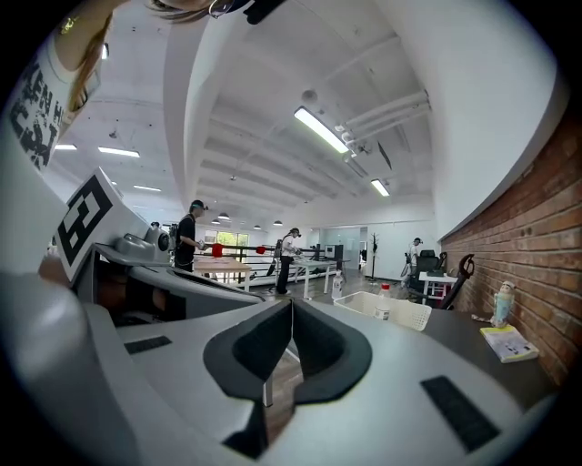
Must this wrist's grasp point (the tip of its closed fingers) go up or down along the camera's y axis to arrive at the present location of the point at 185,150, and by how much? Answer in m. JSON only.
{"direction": "up", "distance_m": 1.160}

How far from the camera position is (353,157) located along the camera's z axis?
229.2cm

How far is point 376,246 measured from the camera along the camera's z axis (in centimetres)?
470.3

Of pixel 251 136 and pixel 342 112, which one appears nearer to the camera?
pixel 342 112

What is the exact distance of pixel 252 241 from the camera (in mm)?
6383

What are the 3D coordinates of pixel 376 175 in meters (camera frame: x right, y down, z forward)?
(2.188, -1.504, 3.160)

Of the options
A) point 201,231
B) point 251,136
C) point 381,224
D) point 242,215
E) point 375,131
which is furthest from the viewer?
point 242,215

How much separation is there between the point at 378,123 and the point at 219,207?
22.470 ft

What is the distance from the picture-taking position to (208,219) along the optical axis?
6.06m

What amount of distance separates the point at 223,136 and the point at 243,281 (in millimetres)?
3747

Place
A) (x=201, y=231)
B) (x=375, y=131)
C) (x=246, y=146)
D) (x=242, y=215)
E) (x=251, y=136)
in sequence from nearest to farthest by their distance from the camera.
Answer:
(x=375, y=131), (x=251, y=136), (x=246, y=146), (x=201, y=231), (x=242, y=215)

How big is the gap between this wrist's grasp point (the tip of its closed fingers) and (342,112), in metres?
2.70

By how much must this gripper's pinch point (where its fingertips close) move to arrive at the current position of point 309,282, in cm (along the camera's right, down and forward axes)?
(54.1, 159.0, 418.2)

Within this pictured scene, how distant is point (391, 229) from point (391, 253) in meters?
0.86

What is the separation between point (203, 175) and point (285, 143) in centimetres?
379.0

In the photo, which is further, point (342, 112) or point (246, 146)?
point (246, 146)

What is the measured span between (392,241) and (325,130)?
4409 mm

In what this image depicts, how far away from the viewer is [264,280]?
143.50 inches

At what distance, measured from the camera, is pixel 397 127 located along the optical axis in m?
1.74

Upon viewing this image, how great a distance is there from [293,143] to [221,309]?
3589mm

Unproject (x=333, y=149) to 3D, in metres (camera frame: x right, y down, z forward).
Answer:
(0.996, -2.048, 3.046)

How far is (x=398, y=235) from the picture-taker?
4.17 m

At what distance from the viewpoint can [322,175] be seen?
4227 millimetres

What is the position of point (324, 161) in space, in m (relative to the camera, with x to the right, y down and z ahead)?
(0.885, -2.017, 3.625)

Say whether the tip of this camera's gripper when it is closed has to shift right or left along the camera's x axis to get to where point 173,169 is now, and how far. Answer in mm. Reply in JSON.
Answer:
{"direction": "left", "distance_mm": 1926}

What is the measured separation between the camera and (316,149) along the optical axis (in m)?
3.13

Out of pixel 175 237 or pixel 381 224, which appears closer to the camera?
pixel 175 237
